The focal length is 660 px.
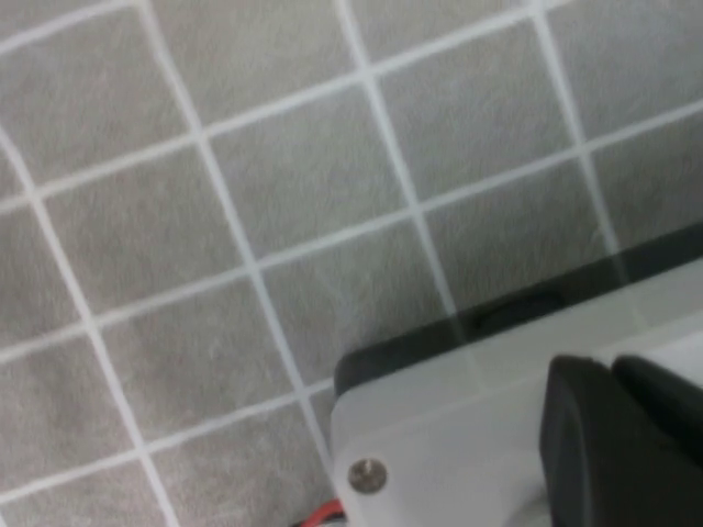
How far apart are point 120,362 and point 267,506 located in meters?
0.057

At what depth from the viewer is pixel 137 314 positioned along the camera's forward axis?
17.9 cm

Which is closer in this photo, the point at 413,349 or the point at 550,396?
the point at 550,396

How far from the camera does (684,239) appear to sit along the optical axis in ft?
0.575

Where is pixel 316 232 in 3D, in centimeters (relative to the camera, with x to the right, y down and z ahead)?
(-0.7, -1.1, 17.6)

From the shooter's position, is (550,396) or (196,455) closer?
(550,396)

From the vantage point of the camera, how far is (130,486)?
0.186 meters

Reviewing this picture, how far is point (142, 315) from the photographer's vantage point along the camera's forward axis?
0.588ft

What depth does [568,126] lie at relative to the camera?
17.2 cm

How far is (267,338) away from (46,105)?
0.270 feet

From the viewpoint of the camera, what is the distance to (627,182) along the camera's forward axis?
17.4cm

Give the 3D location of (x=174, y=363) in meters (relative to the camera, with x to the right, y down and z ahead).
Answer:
(-0.046, 0.025, 0.181)

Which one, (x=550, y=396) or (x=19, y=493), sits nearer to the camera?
(x=550, y=396)

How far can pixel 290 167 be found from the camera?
17.4 centimetres

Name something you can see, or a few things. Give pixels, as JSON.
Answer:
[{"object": "corner screw", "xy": [365, 475]}]

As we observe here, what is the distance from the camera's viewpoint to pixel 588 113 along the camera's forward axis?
172mm

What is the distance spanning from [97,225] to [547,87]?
4.79 inches
